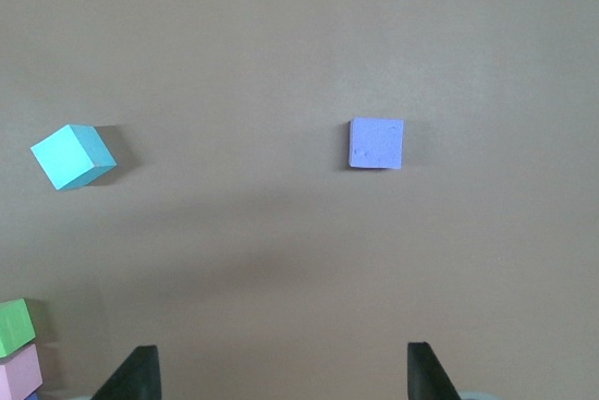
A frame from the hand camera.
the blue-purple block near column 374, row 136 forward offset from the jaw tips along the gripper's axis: 14.1 inches.
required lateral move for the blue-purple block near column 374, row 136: Right.
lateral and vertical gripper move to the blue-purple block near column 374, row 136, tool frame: Right by 3.5 inches / up by 3.5 inches.
